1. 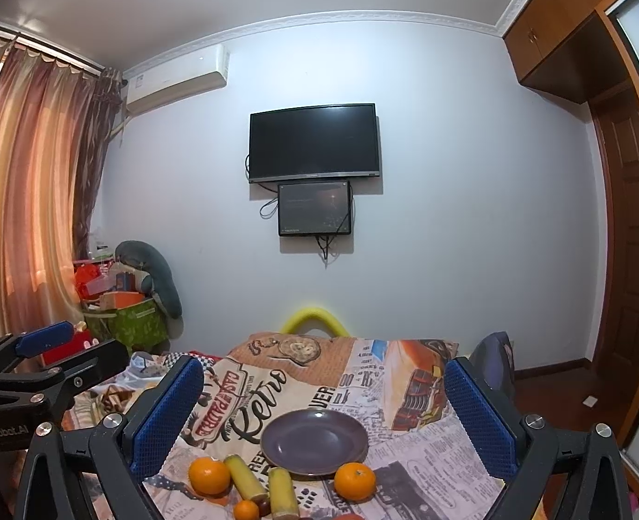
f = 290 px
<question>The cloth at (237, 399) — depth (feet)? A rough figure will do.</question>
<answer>2 feet</answer>
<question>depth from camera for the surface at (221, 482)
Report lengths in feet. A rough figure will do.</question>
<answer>1 foot</answer>
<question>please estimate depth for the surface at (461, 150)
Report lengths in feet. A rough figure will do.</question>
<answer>5 feet</answer>
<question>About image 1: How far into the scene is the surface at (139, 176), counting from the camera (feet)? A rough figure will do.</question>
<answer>6 feet</answer>
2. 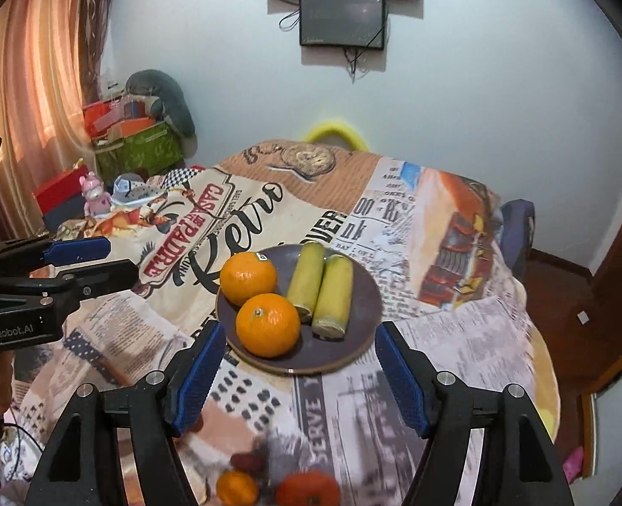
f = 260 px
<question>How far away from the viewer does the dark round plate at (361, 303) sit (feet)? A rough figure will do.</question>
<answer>1 foot</answer>
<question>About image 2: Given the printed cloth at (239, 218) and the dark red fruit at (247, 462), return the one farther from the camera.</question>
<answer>the printed cloth</answer>
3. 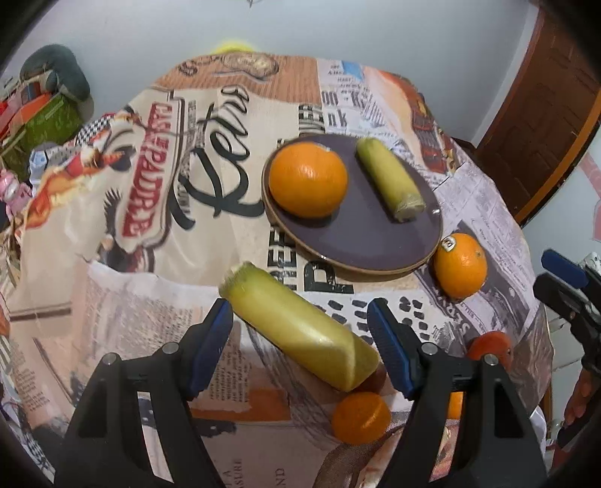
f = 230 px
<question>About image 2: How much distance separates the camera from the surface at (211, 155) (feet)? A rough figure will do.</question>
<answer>5 feet</answer>
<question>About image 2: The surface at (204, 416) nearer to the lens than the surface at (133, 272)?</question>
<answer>no</answer>
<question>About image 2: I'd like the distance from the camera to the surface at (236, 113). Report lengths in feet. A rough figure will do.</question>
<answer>4 feet</answer>
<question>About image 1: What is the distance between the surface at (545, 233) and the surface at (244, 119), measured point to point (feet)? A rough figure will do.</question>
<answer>7 feet</answer>
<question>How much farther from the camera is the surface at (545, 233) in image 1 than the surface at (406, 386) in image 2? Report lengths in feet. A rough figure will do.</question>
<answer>4 feet</answer>
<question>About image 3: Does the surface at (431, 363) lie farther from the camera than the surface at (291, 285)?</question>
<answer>no</answer>
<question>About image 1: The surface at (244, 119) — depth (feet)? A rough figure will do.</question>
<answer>5 feet</answer>
